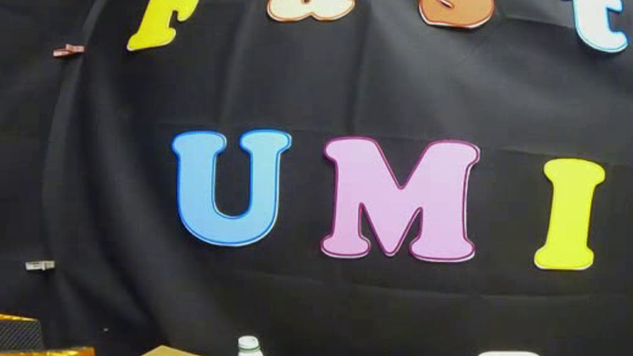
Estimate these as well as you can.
far object the spot at x=428, y=274 vs the spot at x=203, y=136: The spot at x=203, y=136
sensor-to-spot at x=204, y=283 distance: 39.2 in
range to the spot at x=380, y=212: 35.5 in
measured distance the spot at x=428, y=274 to the spot at x=380, y=212: 7.9 in
depth of the spot at x=309, y=200: 37.1 in
lens-to-spot at x=147, y=250 distance: 40.1 in
Euclidean distance the spot at x=203, y=136 to the spot at x=207, y=102: 4.1 in
